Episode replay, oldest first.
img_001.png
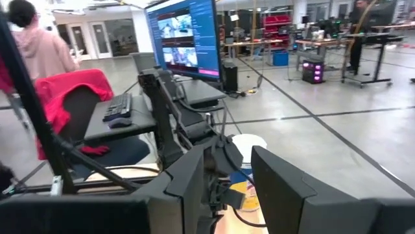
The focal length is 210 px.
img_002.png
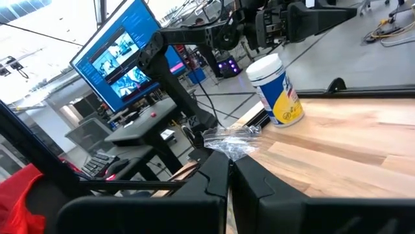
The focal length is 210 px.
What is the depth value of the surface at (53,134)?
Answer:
4.56 meters
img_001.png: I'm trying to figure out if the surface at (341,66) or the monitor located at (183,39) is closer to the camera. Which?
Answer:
The monitor located at (183,39)
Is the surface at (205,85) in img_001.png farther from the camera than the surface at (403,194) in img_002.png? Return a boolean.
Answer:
True
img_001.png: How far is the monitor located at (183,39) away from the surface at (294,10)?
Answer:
5.55 meters
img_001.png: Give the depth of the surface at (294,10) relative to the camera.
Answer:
5.52 meters
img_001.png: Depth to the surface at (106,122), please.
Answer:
1.19 meters
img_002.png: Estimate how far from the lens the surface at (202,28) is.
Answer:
0.48 meters
